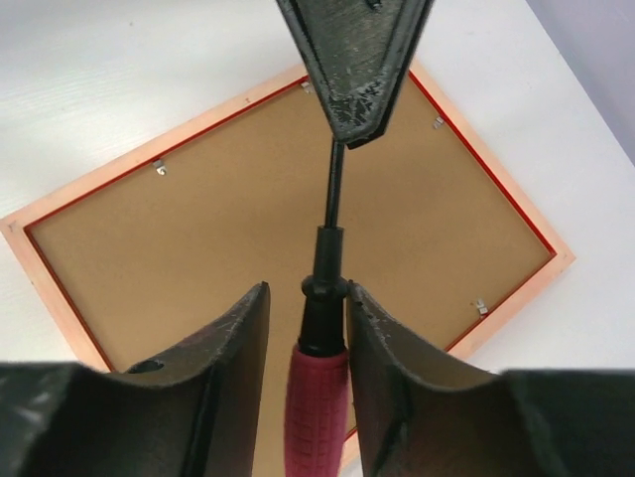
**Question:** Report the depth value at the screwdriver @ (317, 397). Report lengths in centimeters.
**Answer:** 12.5 cm

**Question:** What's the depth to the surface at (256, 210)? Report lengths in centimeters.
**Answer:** 37.3 cm

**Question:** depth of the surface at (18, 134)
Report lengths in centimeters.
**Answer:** 36.4 cm

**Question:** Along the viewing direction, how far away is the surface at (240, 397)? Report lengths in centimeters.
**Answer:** 9.2 cm

